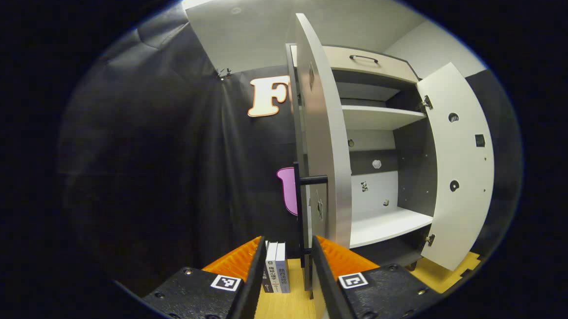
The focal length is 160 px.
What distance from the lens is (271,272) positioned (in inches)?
16.03

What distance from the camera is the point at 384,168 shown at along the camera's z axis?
56.2cm

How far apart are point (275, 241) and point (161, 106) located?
91.4 centimetres

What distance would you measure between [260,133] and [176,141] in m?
0.414

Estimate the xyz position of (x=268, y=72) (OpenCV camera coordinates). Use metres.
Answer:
(-0.098, -0.595, 0.805)

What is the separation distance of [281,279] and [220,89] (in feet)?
3.639

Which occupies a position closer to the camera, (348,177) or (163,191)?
(348,177)

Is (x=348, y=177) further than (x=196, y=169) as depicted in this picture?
No

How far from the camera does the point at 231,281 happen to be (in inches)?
2.28

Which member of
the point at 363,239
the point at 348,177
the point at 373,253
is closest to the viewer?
the point at 348,177

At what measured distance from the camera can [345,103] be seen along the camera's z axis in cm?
61.4

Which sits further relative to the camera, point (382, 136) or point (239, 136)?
point (239, 136)

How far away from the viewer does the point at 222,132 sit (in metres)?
0.791

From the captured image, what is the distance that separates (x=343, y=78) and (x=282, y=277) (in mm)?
825

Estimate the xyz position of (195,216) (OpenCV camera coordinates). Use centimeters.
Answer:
(-40.5, 28.6, 58.3)

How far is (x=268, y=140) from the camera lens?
0.778 meters

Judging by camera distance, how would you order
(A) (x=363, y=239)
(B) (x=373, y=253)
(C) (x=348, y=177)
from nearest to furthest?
(C) (x=348, y=177), (A) (x=363, y=239), (B) (x=373, y=253)

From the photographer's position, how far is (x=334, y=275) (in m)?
0.064

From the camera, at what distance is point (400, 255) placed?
1.471 ft

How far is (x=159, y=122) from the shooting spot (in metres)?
0.433

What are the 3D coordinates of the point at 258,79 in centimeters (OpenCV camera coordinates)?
(-15.0, -52.9, 79.1)

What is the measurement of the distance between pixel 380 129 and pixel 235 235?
936 millimetres

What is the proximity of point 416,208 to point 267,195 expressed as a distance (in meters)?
0.702
